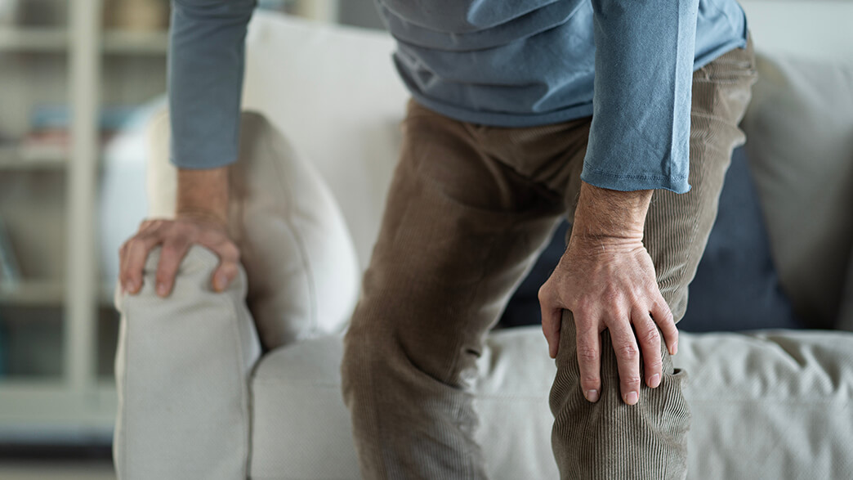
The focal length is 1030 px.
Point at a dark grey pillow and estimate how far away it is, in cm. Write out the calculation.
Location: (719, 271)
Opposite edges: (509, 302), (770, 261)
Size in pixels = sqrt((770 - 509)**2 + (302 - 261)**2) = 264 px
Actual size ~ 38.9 cm
Depth = focal length * actual size / size in pixels = 1030 * 38.9 / 264 = 151.8 cm
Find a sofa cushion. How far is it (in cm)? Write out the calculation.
Location: (275, 233)
Opposite edges: (165, 112), (342, 325)
Size in pixels = sqrt((342 - 165)**2 + (325 - 112)**2) = 277 px
Actual size ~ 35.3 cm
Depth = focal length * actual size / size in pixels = 1030 * 35.3 / 277 = 131.3 cm
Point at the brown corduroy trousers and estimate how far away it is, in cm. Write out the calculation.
Location: (479, 269)
Opposite edges: (363, 474), (748, 43)
Size in pixels = sqrt((748 - 363)**2 + (474 - 43)**2) = 578 px
Actual size ~ 59.9 cm
Depth = focal length * actual size / size in pixels = 1030 * 59.9 / 578 = 106.7 cm
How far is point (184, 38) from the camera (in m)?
1.165
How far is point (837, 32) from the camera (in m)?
2.050
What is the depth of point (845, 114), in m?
1.614
